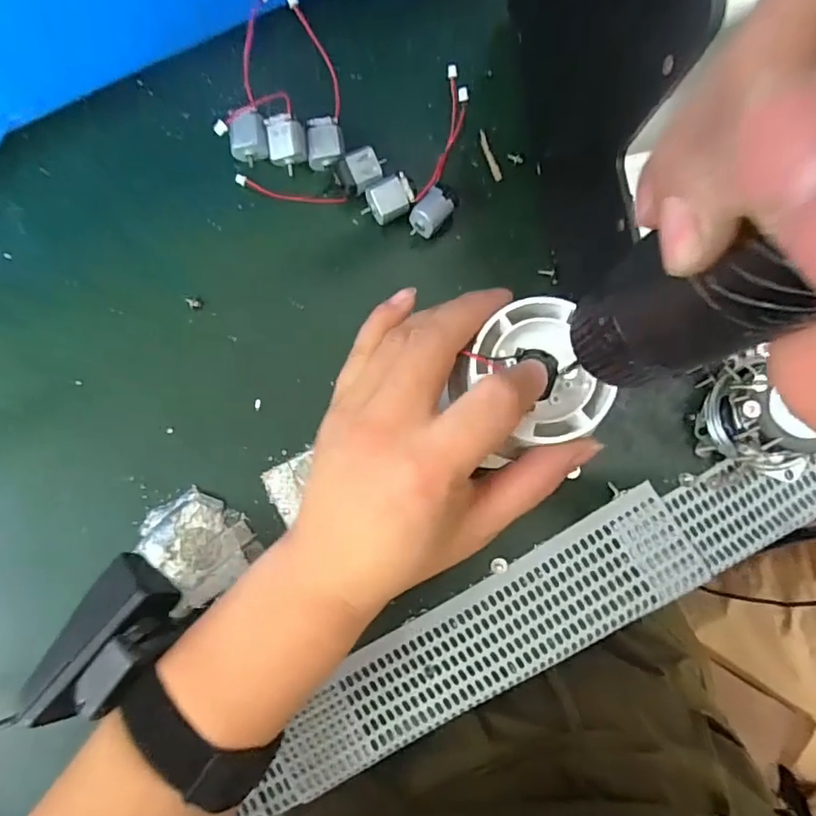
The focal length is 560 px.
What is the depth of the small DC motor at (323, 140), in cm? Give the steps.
Edges: (322, 117), (321, 171)
True size ≈ 2.8 cm
Size in the image = √((322 - 321)² + (171 - 117)²) = 54 px
Distance from the camera = focal length · true size / size in the image = 560 · 2.8 / 54 = 29.0 cm
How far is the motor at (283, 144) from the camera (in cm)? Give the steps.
Edges: (284, 113), (291, 175)
True size ≈ 3.2 cm
Size in the image = √((291 - 284)² + (175 - 113)²) = 62 px
Distance from the camera = focal length · true size / size in the image = 560 · 3.2 / 62 = 28.9 cm
